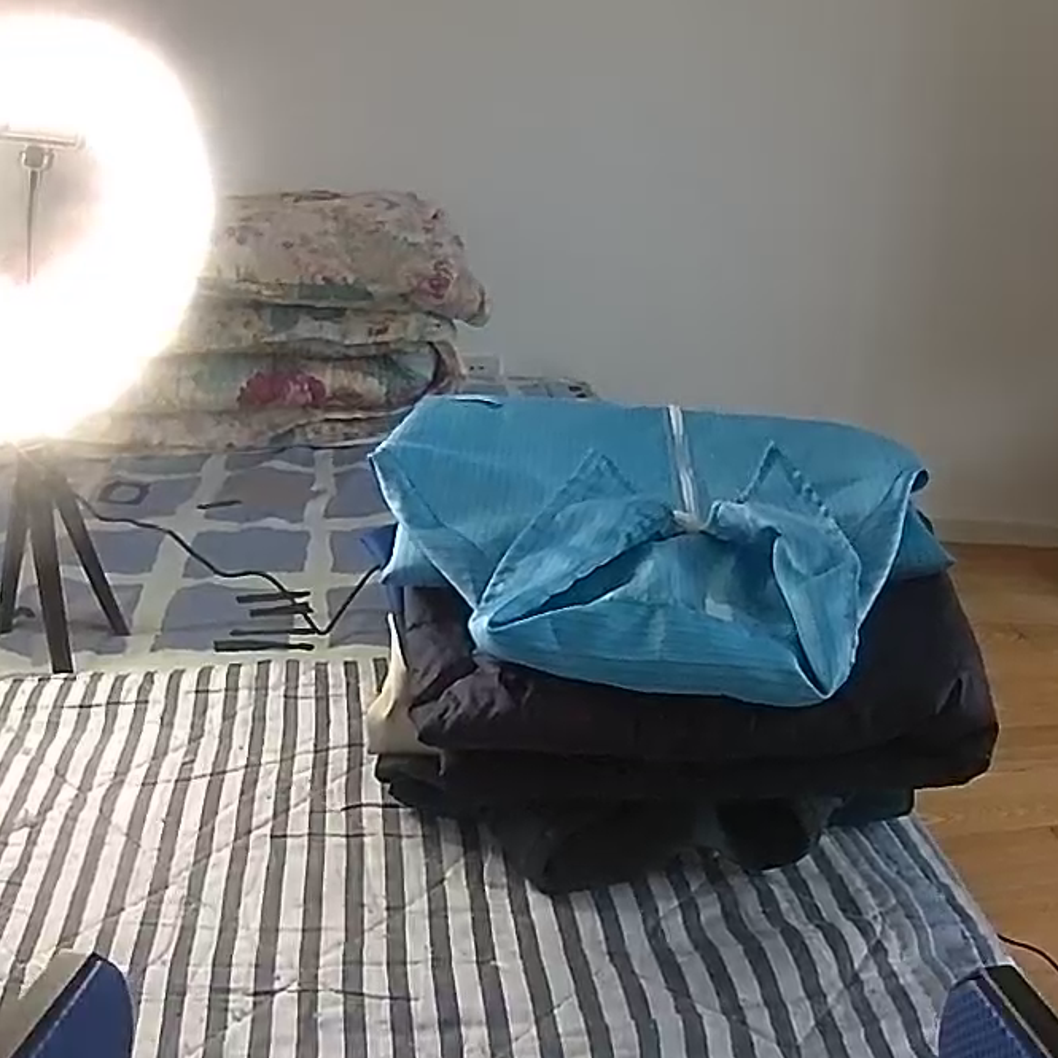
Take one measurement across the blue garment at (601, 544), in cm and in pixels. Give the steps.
Real size: about 26.3 cm
Edges: (398, 525), (905, 574)
Apparent size = sqrt((905 - 398)^2 + (574 - 525)^2) = 509 px
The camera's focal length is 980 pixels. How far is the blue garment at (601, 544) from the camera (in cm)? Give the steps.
Depth = focal length * real size / apparent size = 980 * 26.3 / 509 = 50.6 cm
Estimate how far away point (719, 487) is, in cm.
51.6
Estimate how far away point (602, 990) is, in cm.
39.9
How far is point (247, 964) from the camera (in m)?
0.408
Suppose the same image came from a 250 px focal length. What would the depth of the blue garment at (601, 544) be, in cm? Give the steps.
Depth = focal length * real size / apparent size = 250 * 26.3 / 509 = 12.9 cm
